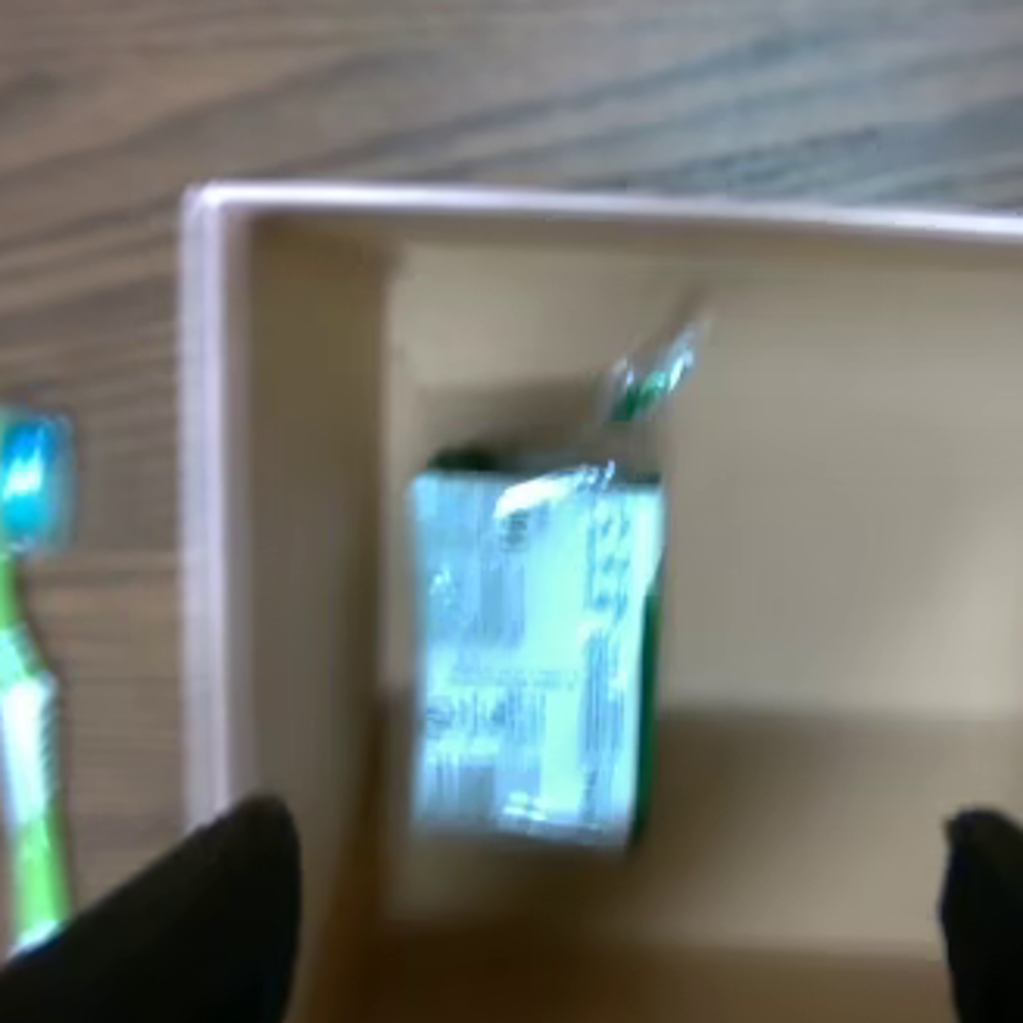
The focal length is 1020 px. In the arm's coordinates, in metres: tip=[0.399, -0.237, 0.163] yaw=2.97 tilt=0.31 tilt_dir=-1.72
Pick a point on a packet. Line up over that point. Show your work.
Packet: at (528, 656)
Going straight down, the gripper lands at: (630, 548)
Error right in the picture ≈ -0.024 m
Error up in the picture ≈ -0.025 m
Picture right, in the arm's axes = (cos(yaw), sin(yaw)) = (cos(2.97), sin(2.97)) = (-0.985, 0.171)
Picture up, in the arm's axes = (-sin(yaw), cos(yaw)) = (-0.171, -0.985)
Move = error right × picture right + error up × picture up = -0.024 × (-0.985, 0.171) + (-0.025) × (-0.171, -0.985) = (0.028, 0.021) m
Goal = tip + move = (0.399, -0.237) + (0.028, 0.021) = (0.427, -0.216) m
Length of the move = √(0.028² + 0.021²) = 0.035 m
Lined up before moving (within 0.02 m)? 0.035 ≥ 0.02, so no
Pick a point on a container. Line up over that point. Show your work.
Container: at (877, 223)
Going straight down, the gripper lands at: (630, 548)
Error right in the picture ≈ 0.037 m
Error up in the picture ≈ 0.064 m
Picture right, in the arm's axes = (cos(yaw), sin(yaw)) = (cos(2.97), sin(2.97)) = (-0.985, 0.171)
Picture up, in the arm's axes = (-sin(yaw), cos(yaw)) = (-0.171, -0.985)
Move = error right × picture right + error up × picture up = 0.037 × (-0.985, 0.171) + 0.064 × (-0.171, -0.985) = (-0.047, -0.057) m
Goal = tip + move = (0.399, -0.237) + (-0.047, -0.057) = (0.352, -0.294) m
Length of the move = √((-0.047)² + (-0.057)²) = 0.074 m
Lined up before moving (within 0.02 m)? 0.074 ≥ 0.02, so no
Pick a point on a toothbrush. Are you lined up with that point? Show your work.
Toothbrush: at (14, 672)
Going straight down, the gripper lands at: (630, 548)
Error right in the picture ≈ -0.162 m
Error up in the picture ≈ -0.040 m
Picture right, in the arm's axes = (cos(yaw), sin(yaw)) = (cos(2.97), sin(2.97)) = (-0.985, 0.171)
Picture up, in the arm's axes = (-sin(yaw), cos(yaw)) = (-0.171, -0.985)
Move = error right × picture right + error up × picture up = -0.162 × (-0.985, 0.171) + (-0.040) × (-0.171, -0.985) = (0.166, 0.012) m
Goal = tip + move = (0.399, -0.237) + (0.166, 0.012) = (0.565, -0.225) m
Length of the move = √(0.166² + 0.012²) = 0.166 m
Lined up (within 0.02 m)? 0.166 ≥ 0.02, so no
